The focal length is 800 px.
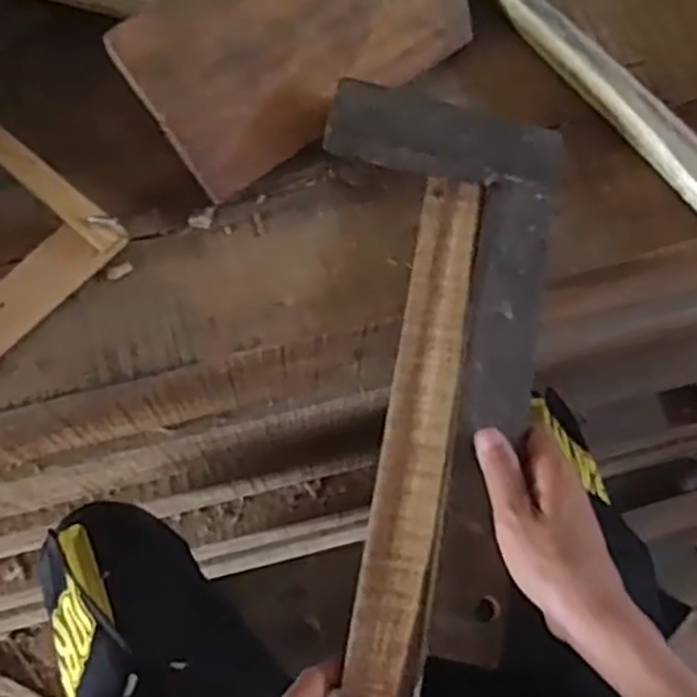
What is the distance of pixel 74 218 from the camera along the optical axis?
0.480m

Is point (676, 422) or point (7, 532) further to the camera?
point (676, 422)

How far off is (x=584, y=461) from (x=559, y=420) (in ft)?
0.118

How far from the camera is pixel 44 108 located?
52.5 centimetres

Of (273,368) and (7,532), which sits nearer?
(273,368)

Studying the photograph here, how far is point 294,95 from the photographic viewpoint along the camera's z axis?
509 millimetres

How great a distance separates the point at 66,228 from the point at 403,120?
213 millimetres

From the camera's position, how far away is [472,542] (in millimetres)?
409

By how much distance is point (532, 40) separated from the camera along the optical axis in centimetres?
54.4

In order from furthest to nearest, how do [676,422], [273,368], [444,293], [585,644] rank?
[676,422] > [273,368] > [444,293] > [585,644]

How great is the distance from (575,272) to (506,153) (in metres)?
0.084

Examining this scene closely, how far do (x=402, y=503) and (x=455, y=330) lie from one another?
0.105m

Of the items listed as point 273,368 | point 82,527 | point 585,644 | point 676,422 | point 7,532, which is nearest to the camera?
point 585,644

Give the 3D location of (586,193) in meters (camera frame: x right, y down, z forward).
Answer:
(0.151, -0.098, 0.508)

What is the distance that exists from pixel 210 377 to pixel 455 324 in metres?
0.156

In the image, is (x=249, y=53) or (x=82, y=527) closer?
(x=249, y=53)

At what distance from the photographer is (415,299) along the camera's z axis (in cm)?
46.6

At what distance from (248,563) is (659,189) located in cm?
62.7

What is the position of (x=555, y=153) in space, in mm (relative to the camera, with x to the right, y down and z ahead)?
(129, -121, 501)

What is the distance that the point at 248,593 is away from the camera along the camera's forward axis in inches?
41.20

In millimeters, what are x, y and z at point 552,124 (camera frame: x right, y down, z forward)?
(134, -147, 529)

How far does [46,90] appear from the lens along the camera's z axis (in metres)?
0.531

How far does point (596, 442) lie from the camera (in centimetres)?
85.7
